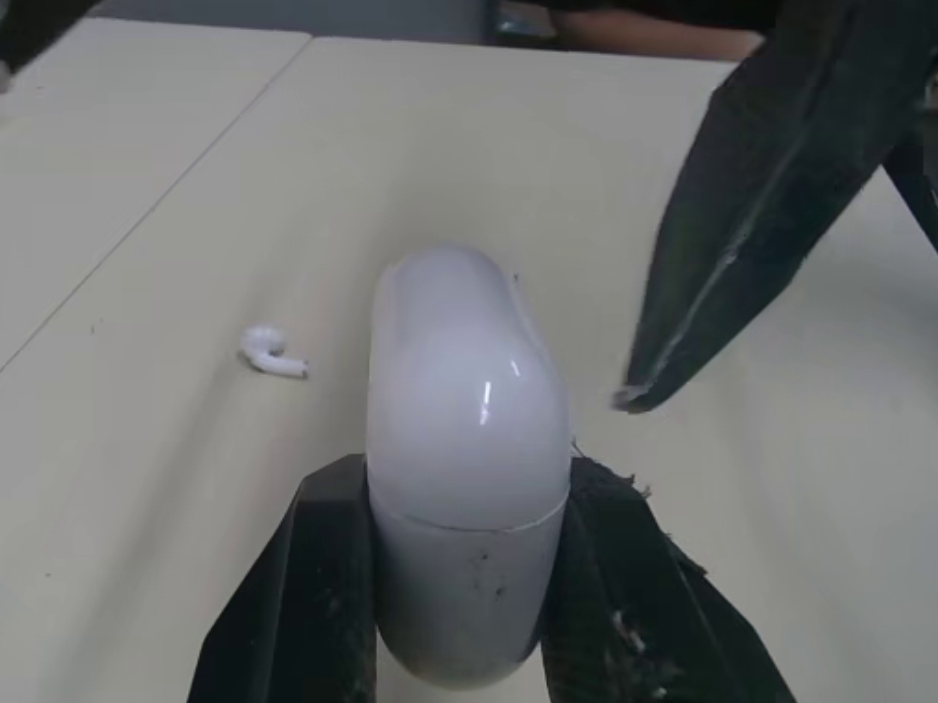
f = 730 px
Please work out how wide the white earbud case is. (Unit: centimeters) Answer in a sentence. -> Measured across, the white earbud case comes to 2.0 cm.
Please estimate the real-world length of the white earbud case, taking its longest visible dimension. (Unit: centimeters) Answer in a sentence. -> In the real world, the longest dimension of the white earbud case is about 5.1 cm.
How much is the distance from the tabletop to the white earbud case (centimeters)? Answer in a sentence. -> A string stretched from the tabletop to the white earbud case would measure 19.3 cm.
